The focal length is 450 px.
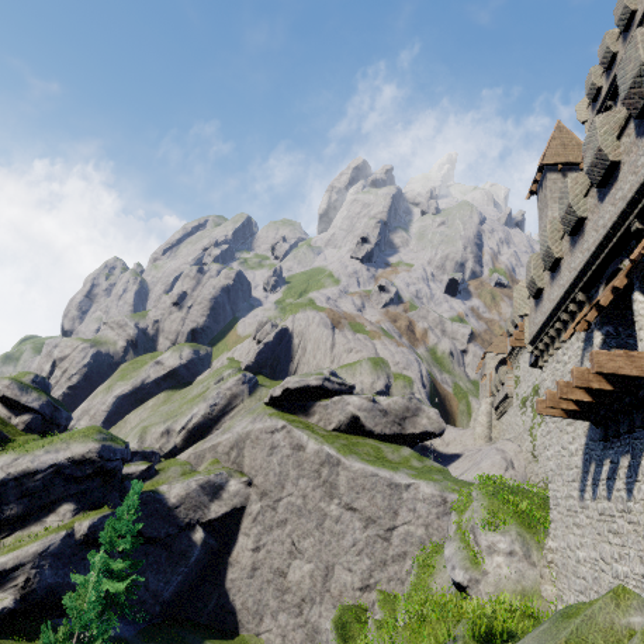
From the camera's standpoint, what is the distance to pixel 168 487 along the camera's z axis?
138 ft

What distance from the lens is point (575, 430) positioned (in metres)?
18.8

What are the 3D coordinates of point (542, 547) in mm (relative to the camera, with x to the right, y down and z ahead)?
(9864, 10156, 23239)

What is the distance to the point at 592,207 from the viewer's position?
1609 cm

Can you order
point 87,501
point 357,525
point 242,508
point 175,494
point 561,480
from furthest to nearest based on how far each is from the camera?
point 242,508 → point 175,494 → point 357,525 → point 87,501 → point 561,480

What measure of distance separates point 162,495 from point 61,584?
10435 mm

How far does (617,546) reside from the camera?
14823 millimetres

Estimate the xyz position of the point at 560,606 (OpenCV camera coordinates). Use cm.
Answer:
(901, 1083, 1993)

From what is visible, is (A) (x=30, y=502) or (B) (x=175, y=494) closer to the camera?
(A) (x=30, y=502)

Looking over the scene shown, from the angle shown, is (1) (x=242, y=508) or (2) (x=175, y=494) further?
(1) (x=242, y=508)

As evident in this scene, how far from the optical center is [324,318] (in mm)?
78808

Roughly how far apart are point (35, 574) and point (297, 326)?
52.4m

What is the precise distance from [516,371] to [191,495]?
34626 mm

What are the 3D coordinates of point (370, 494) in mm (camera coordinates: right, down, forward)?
(3604, 13746, 39100)

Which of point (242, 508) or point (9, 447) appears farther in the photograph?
point (242, 508)

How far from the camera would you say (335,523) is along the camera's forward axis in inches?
1557

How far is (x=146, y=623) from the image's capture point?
38522 millimetres

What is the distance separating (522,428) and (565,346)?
28559 mm

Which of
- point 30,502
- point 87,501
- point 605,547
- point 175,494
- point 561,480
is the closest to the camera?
point 605,547

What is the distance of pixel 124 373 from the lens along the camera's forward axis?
73.0 meters

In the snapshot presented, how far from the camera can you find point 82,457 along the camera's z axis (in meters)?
33.5

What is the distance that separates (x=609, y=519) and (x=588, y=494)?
6.18 ft

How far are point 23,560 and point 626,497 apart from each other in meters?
34.4
